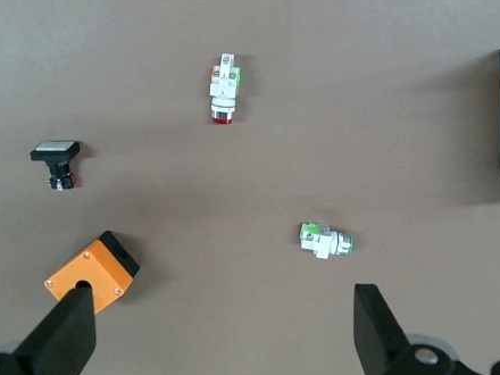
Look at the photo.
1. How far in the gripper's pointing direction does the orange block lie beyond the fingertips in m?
Roughly 0.361 meters
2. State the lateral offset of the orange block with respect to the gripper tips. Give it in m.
Left by 0.174 meters
